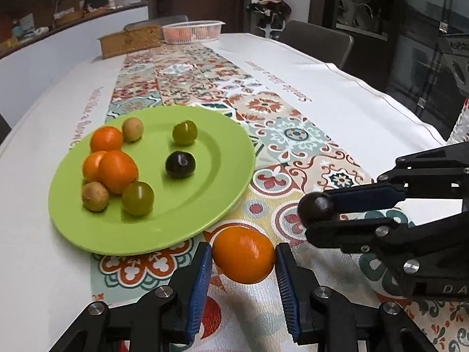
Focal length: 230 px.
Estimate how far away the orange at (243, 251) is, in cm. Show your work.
True span ~ 3.1 cm
Edges: (234, 281), (251, 227)
Span in pixels = sqrt((251 - 234)**2 + (281 - 227)**2) = 57 px
Depth = focal length * true span / span in pixels = 230 * 3.1 / 57 = 12.5 cm
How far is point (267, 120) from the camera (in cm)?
31.1
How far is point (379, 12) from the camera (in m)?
1.992
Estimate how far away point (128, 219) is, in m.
0.179
